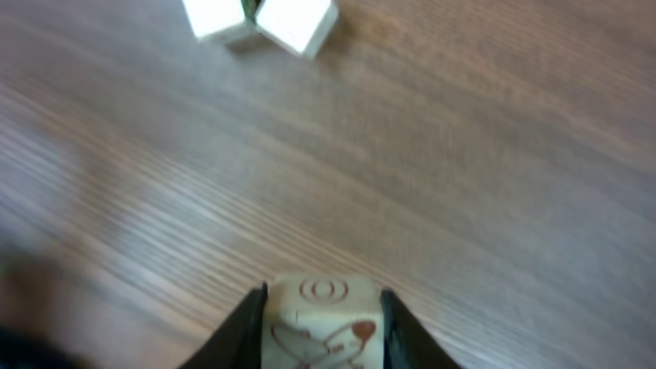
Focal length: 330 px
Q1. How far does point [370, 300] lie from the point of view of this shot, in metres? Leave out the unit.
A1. 0.081

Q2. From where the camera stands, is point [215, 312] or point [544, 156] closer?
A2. point [544, 156]

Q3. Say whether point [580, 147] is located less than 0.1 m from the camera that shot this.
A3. nope

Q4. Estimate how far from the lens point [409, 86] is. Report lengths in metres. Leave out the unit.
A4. 0.194

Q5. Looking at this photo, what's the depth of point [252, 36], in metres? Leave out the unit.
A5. 0.201

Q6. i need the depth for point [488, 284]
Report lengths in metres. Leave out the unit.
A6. 0.214

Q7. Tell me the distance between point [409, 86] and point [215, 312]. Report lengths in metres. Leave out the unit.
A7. 0.213

